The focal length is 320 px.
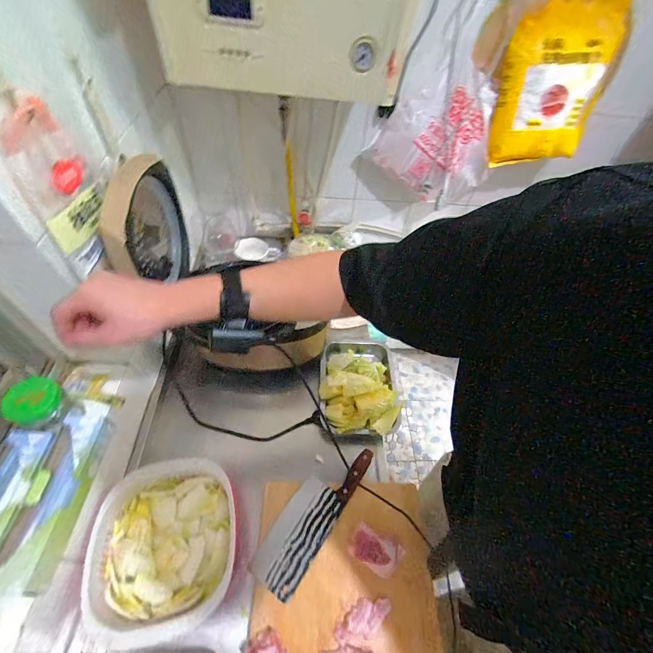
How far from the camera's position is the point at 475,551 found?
48.2 centimetres

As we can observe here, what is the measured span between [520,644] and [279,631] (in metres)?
0.375

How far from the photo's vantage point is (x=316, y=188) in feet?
3.451

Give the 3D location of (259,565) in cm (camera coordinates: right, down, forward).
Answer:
(-12.3, 43.9, 59.3)

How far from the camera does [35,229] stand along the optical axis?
0.414 m

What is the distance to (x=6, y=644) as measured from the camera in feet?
1.436

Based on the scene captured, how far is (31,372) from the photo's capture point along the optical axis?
0.596 metres

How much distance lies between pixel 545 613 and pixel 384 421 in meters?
0.398

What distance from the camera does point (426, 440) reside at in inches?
65.43

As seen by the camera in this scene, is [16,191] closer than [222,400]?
Yes

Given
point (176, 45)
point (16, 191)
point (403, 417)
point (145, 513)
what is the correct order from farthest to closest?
point (403, 417) > point (145, 513) > point (176, 45) > point (16, 191)

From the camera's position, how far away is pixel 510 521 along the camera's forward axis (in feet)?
1.512

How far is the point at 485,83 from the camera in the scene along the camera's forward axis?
846mm

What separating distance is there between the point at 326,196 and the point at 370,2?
58.6cm

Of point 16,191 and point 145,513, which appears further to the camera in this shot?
point 145,513

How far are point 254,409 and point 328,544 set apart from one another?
0.466m

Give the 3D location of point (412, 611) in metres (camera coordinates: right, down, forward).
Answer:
(0.154, 0.510, 0.577)

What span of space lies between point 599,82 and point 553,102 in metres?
0.125

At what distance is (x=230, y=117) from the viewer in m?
0.810

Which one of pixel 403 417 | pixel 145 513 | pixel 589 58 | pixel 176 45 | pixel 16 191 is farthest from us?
pixel 403 417

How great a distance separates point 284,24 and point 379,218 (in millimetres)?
741

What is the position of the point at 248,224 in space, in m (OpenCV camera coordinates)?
(-0.272, -0.355, 1.121)

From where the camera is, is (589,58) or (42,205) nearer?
(42,205)
